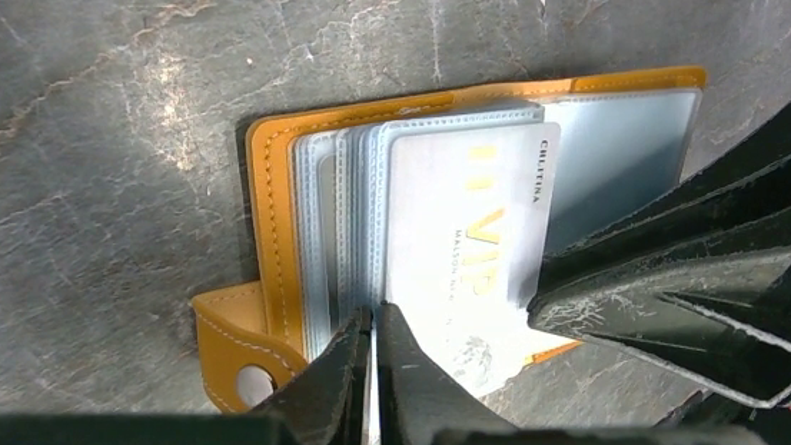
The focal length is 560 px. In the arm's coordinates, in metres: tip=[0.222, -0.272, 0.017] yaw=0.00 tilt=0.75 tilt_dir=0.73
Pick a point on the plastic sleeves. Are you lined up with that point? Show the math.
Plastic sleeves: at (328, 232)
Where the gripper would land if lowered vertically: (346, 303)
Gap right in the picture ≈ -0.010 m
Gap up in the picture ≈ 0.027 m
Picture right, in the arm's axes = (cos(yaw), sin(yaw)) = (cos(0.00), sin(0.00)) = (1.000, 0.000)
Picture up, in the arm's axes = (-sin(yaw), cos(yaw)) = (0.000, 1.000)
Move = gap right × picture right + gap up × picture up = -0.010 × (1.000, 0.000) + 0.027 × (0.000, 1.000) = (-0.010, 0.027) m
Target = tip + move = (0.222, -0.272) + (-0.010, 0.027) = (0.212, -0.245) m
Length of the move = √((-0.010)² + 0.027²) = 0.029 m
Lined up (within 0.02 m)? 0.029 ≥ 0.02, so no
